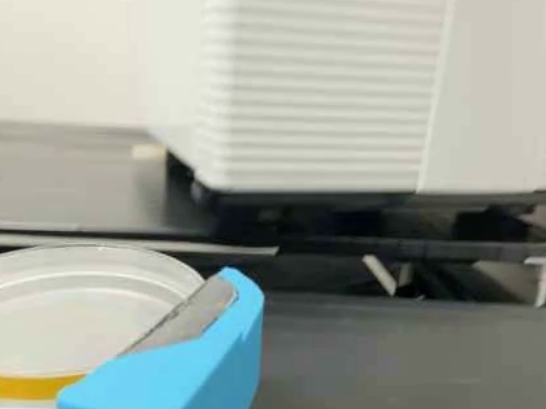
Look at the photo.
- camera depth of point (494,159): 348 mm
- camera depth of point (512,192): 368 mm
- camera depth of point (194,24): 326 mm
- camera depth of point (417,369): 215 mm
